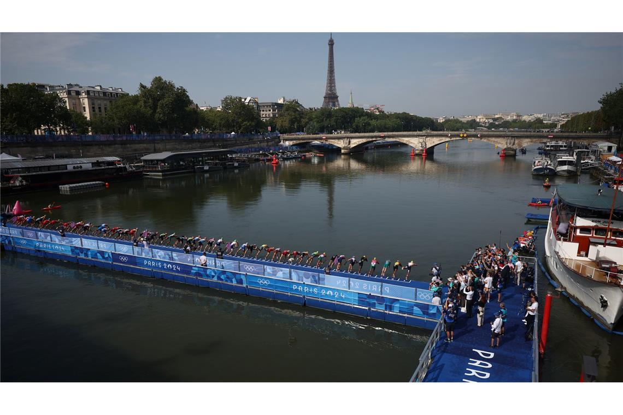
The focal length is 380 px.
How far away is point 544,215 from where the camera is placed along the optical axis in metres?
42.8

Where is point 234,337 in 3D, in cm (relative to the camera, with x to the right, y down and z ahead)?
(-411, 697, 2027)

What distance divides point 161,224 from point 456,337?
3532 centimetres

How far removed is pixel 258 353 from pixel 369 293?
6.72 meters

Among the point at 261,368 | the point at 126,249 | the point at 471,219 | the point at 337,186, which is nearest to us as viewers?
the point at 261,368

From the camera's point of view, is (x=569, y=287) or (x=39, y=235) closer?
(x=569, y=287)

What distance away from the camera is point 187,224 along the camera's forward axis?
42.8 m

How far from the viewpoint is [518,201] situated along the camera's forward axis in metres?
52.8

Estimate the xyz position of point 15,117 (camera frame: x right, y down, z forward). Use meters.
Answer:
(-59.09, -17.95, 75.69)

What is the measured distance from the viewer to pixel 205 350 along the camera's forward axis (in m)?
19.1

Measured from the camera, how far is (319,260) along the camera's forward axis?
25594mm

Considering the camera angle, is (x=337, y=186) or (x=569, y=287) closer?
(x=569, y=287)

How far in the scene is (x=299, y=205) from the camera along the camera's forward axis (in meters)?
52.4

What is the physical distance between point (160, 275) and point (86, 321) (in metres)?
5.97

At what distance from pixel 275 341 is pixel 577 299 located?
18.1 meters

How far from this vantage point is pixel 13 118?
2968 inches

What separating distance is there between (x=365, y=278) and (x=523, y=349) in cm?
823

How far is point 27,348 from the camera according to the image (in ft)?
63.5

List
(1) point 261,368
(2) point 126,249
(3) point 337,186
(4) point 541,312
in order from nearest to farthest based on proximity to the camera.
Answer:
(1) point 261,368 < (4) point 541,312 < (2) point 126,249 < (3) point 337,186

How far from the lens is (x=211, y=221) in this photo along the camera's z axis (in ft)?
143

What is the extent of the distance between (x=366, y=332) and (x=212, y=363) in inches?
316

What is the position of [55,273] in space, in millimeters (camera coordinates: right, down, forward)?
(-19483, 5053, 28844)

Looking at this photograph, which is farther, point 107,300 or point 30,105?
point 30,105
